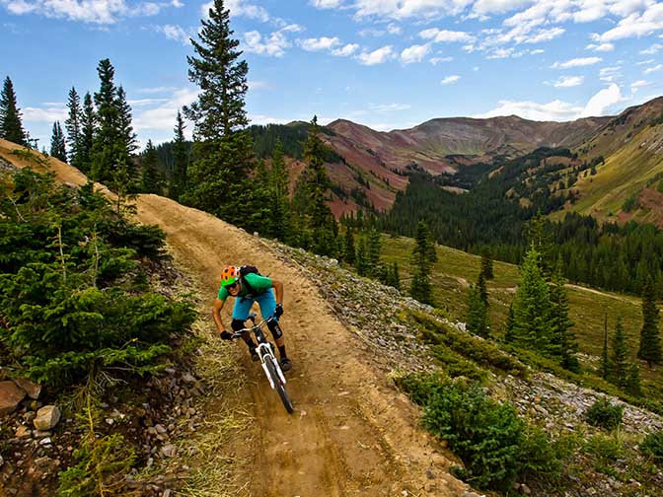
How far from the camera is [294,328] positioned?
12764 mm

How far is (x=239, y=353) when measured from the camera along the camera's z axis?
10.9 meters

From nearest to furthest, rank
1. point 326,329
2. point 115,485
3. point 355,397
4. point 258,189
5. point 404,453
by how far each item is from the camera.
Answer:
point 115,485, point 404,453, point 355,397, point 326,329, point 258,189

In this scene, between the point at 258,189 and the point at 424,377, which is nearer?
the point at 424,377

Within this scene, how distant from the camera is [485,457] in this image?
710 centimetres

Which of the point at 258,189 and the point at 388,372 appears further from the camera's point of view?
the point at 258,189

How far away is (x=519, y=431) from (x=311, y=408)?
12.9 ft

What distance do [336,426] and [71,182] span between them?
32963mm

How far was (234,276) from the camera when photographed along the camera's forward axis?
913cm

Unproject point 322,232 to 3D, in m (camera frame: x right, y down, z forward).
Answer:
(-1.18, -2.10, 55.67)

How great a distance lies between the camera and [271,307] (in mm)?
9639

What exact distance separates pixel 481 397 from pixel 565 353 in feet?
147

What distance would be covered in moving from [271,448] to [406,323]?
1049 cm

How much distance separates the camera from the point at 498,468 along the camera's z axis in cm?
698

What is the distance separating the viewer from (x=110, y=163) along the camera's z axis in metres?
45.4

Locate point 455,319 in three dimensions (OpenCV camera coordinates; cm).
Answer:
(713, 412, 2432)

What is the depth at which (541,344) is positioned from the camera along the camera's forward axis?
43.1 metres

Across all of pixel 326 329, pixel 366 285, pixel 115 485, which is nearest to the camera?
pixel 115 485

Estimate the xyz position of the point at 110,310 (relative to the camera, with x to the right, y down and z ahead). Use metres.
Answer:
(-3.94, 1.11, 7.78)

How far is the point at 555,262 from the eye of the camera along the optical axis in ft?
212

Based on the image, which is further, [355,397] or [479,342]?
[479,342]

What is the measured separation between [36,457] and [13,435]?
1.61 feet

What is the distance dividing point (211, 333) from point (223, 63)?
29.1 meters
